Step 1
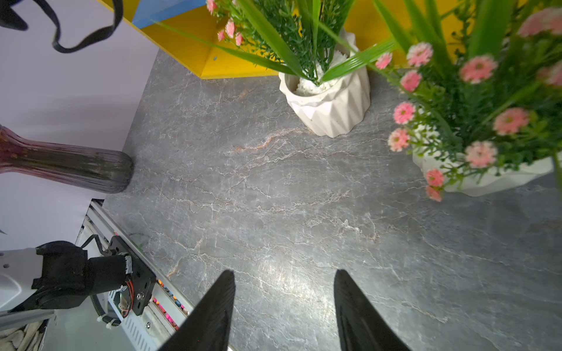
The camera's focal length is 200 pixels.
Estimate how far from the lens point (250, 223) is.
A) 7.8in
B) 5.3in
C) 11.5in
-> C) 11.5in
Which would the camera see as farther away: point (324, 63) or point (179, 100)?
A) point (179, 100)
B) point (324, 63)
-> A) point (179, 100)
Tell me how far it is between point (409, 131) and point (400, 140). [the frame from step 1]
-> 0.2in
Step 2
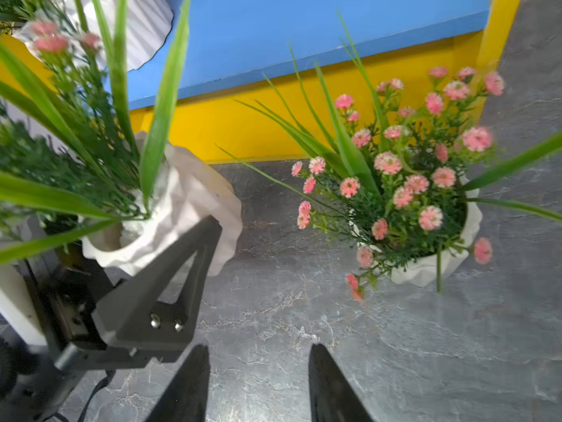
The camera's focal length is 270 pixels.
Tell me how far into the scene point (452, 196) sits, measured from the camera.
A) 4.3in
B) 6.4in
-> B) 6.4in
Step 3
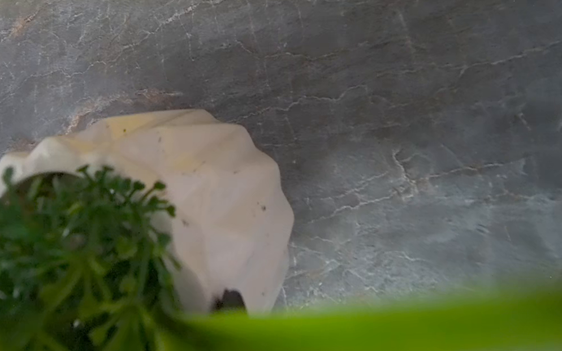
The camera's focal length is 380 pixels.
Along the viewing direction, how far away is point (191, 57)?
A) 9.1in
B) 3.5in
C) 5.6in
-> A) 9.1in
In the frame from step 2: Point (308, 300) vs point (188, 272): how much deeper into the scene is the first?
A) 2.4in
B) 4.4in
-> B) 4.4in
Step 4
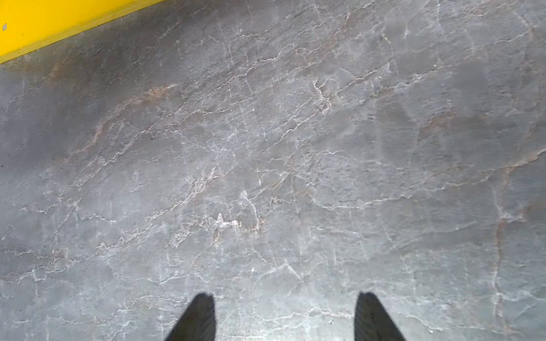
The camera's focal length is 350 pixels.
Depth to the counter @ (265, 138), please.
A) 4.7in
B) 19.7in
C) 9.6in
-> C) 9.6in
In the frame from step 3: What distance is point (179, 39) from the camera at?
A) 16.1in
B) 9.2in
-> B) 9.2in
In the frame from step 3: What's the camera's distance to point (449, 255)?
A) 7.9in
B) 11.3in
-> A) 7.9in
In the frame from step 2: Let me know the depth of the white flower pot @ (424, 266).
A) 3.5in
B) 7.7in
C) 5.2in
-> B) 7.7in
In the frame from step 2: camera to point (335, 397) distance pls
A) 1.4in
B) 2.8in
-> B) 2.8in
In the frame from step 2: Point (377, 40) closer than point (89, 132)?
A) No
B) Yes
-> A) No
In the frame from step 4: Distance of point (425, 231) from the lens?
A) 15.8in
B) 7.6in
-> B) 7.6in
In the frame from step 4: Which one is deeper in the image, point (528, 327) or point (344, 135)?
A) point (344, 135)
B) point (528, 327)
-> A) point (344, 135)
